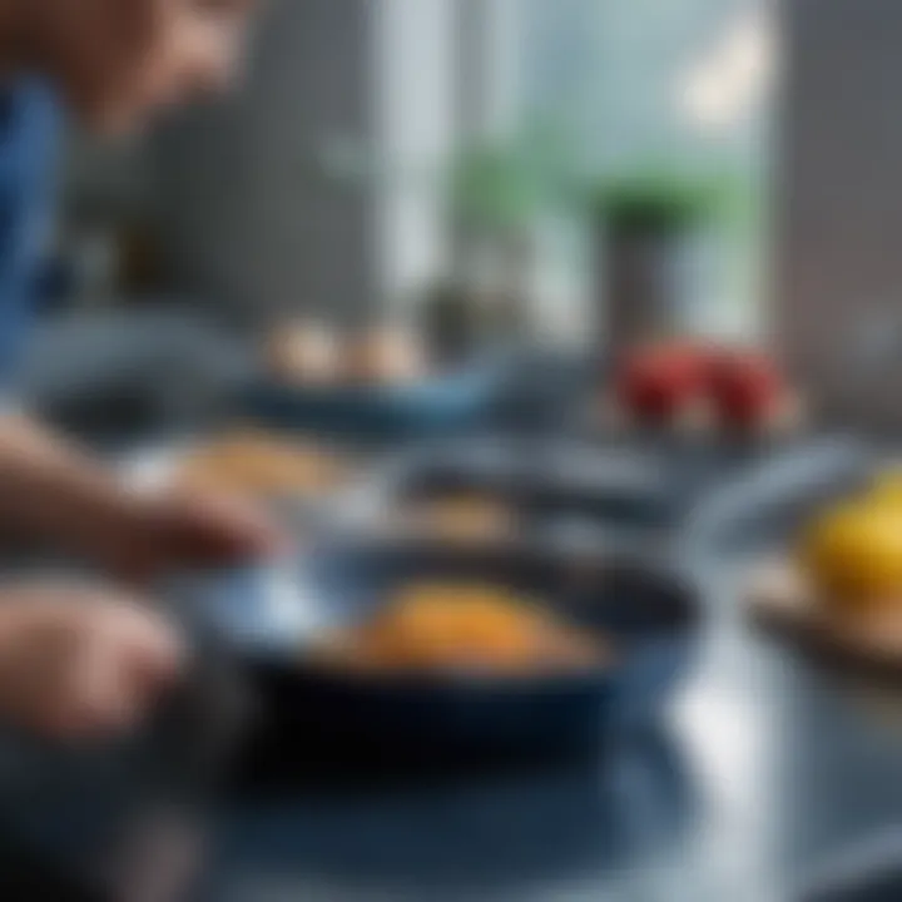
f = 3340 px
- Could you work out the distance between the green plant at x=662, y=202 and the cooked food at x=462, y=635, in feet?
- 3.7 feet.
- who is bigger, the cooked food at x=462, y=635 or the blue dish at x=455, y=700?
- The blue dish.
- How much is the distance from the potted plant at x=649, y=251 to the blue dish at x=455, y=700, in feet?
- 4.0 feet.
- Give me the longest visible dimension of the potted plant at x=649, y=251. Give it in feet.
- 0.5 feet.
